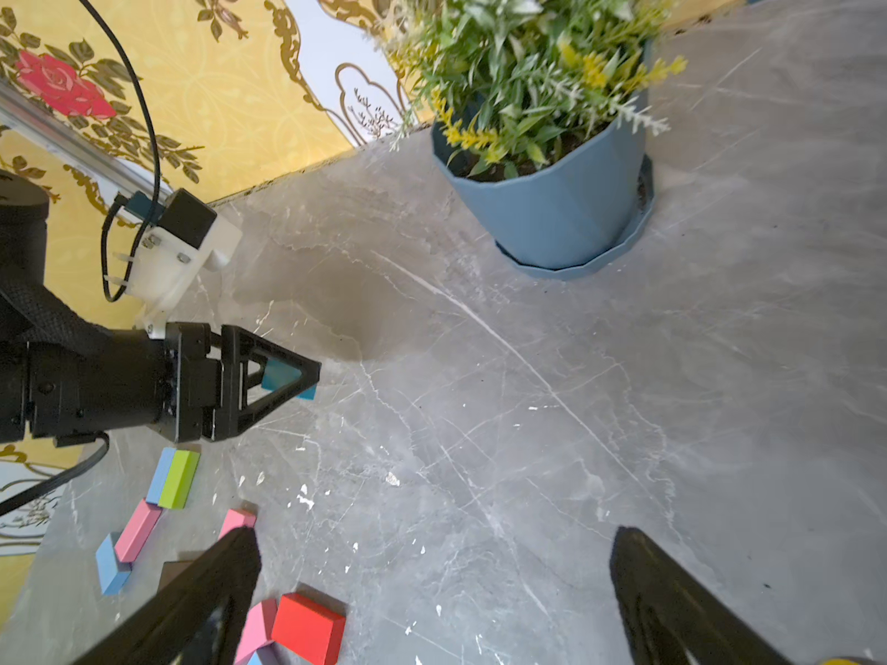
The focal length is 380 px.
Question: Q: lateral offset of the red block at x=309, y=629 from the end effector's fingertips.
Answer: left 0.092 m

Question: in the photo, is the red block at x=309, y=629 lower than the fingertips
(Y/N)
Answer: Y

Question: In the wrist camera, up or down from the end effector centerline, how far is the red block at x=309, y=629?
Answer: down 0.234 m

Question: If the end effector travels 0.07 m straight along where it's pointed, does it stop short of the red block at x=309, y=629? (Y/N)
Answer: Y

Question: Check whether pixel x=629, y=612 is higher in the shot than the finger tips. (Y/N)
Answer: N

